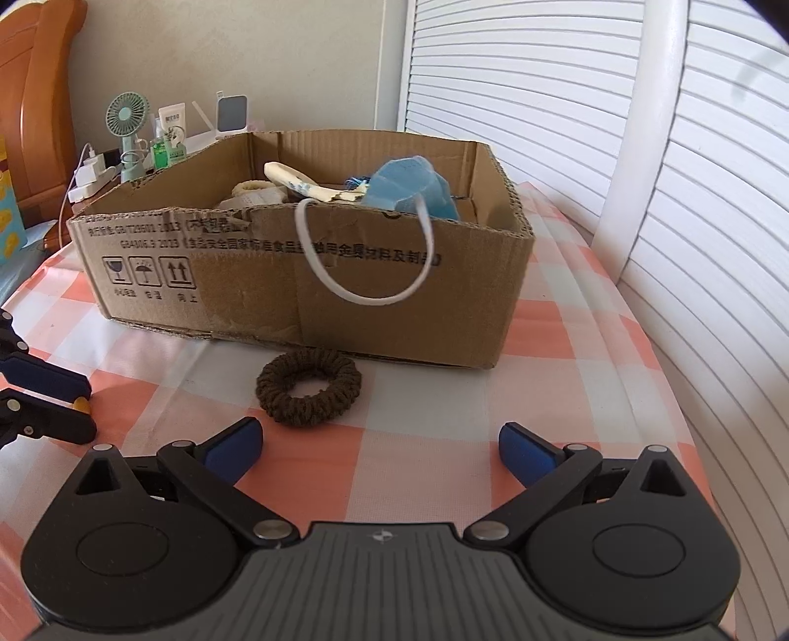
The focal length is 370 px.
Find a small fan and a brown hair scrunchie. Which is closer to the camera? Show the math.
Small fan: pixel (127, 112), depth ~ 53.2 cm
Brown hair scrunchie: pixel (302, 364), depth ~ 17.5 cm
Compare the depths: 17.5 < 53.2
Closer to the camera: brown hair scrunchie
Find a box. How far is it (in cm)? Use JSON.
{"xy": [171, 263], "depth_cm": 16.3}
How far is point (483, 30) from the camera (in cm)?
44.8
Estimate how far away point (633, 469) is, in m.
0.07
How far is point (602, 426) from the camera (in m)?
0.16
